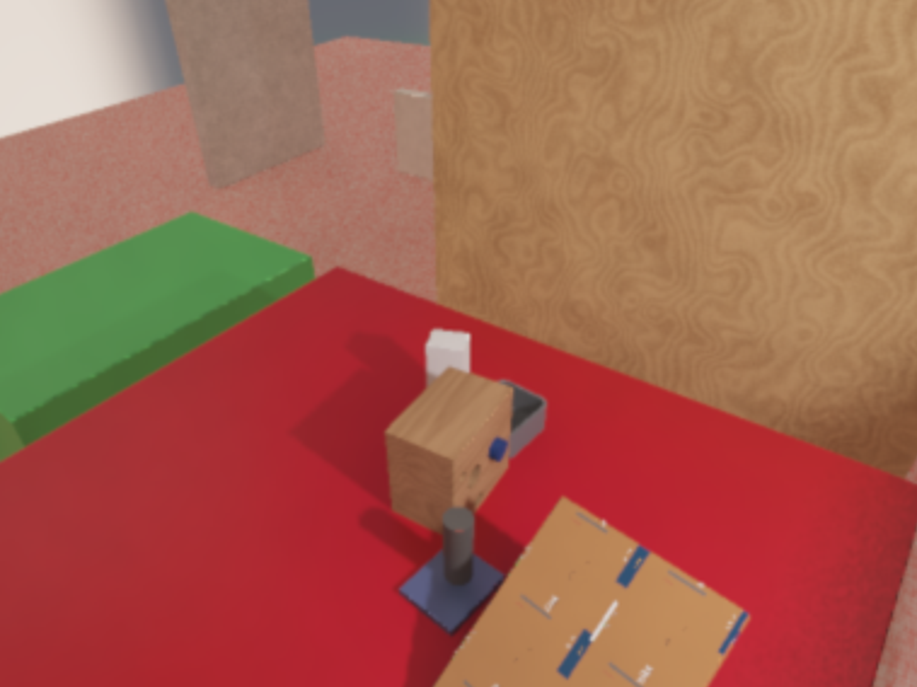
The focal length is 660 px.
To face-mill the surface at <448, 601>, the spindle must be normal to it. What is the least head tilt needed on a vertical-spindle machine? 0°.
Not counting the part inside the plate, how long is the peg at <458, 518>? 0.07 metres.
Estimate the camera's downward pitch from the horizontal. 35°.
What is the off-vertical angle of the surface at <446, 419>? 90°.
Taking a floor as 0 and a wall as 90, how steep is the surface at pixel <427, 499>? 90°.
